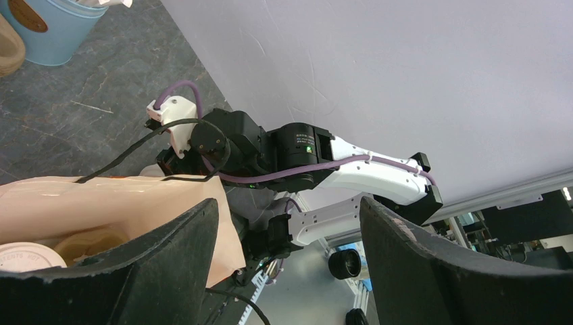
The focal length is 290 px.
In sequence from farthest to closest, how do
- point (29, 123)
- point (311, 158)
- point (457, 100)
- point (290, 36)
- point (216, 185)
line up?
point (290, 36) → point (457, 100) → point (29, 123) → point (311, 158) → point (216, 185)

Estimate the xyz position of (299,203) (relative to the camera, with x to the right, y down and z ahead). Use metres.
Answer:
(0.028, 0.132, 0.971)

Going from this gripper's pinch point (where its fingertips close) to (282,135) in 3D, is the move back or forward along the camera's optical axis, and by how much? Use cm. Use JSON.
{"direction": "forward", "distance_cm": 23.0}

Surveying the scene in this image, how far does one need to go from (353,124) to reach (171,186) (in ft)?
1.974

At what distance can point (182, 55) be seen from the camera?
781 millimetres

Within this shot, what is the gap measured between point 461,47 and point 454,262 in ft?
2.440

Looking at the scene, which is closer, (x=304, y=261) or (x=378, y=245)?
(x=378, y=245)

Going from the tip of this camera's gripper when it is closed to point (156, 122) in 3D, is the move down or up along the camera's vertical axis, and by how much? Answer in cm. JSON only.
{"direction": "up", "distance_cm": 7.1}

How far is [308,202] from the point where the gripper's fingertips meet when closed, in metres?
0.853

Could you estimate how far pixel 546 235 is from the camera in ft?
2.873

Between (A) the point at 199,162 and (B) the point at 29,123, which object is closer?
(A) the point at 199,162

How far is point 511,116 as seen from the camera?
68.9cm

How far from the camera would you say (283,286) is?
0.762m

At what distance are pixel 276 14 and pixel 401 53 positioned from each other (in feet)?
1.091

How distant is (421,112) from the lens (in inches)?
29.47

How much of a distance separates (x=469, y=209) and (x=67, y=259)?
2.970 feet

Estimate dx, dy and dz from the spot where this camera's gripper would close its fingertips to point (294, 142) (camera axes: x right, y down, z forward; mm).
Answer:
(6, -45, 218)

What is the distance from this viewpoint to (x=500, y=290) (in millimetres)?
49

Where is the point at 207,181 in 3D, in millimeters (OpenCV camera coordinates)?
(-95, 21, 332)

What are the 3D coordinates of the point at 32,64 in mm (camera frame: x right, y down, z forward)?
(-426, -162, 475)

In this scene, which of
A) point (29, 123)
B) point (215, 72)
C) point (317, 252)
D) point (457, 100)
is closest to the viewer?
point (29, 123)

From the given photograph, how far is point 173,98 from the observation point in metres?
0.386

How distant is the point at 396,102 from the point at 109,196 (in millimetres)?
677

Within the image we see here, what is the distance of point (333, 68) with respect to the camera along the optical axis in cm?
76.7

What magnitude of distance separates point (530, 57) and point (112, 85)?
2.888ft

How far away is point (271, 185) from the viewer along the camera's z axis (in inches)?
14.90

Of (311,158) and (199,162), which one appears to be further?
(199,162)
